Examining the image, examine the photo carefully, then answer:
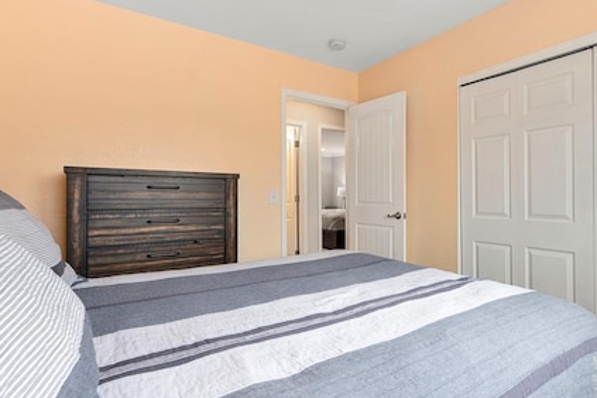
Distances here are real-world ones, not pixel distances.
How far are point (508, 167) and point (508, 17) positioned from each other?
1074 millimetres

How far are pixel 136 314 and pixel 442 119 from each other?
2626mm

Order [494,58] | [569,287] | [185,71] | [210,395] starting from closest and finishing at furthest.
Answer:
[210,395] → [569,287] → [494,58] → [185,71]

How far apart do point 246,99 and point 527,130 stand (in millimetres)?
2305

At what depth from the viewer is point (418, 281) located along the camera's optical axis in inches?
55.5

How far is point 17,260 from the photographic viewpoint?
2.30 ft

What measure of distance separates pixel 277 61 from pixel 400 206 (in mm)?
1787

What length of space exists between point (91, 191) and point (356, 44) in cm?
234

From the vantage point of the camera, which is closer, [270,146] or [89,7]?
[89,7]

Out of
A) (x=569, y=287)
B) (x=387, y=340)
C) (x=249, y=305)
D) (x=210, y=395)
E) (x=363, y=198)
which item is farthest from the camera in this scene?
(x=363, y=198)

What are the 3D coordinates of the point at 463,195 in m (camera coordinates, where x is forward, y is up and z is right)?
(2.68, 0.03, 1.36)

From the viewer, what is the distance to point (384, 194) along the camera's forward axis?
334cm

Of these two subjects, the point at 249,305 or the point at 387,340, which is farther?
the point at 249,305

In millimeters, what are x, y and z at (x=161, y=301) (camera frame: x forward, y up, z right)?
(1281, -345, -444)

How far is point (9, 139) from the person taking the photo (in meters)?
2.52

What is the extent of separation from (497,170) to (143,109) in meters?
2.69

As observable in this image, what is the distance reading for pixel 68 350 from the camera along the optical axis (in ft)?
2.08

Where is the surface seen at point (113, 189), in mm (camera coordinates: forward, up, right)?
(2379, 58, -1100)

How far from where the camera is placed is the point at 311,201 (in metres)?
5.47

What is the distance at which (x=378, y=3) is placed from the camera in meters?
2.45

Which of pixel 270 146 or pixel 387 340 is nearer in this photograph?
pixel 387 340

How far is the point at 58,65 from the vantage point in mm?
2630

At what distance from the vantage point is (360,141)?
3.64 meters
